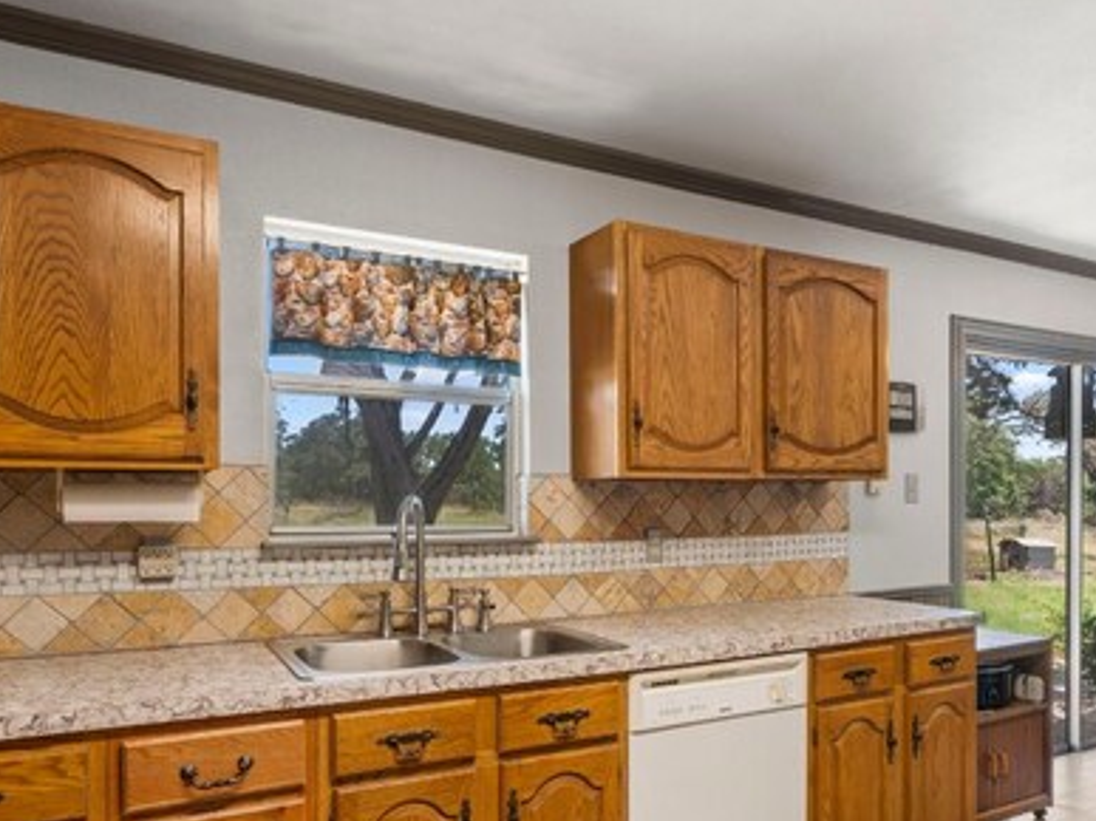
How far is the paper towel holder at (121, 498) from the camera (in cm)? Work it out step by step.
Edges: (56, 498), (205, 498)
Actual size ~ 35.8 cm
Size in pixels = 205 - 56 = 149 px
Focal length ~ 940 px
Distance = focal length * actual size / size in pixels = 940 * 35.8 / 149 = 225.9 cm
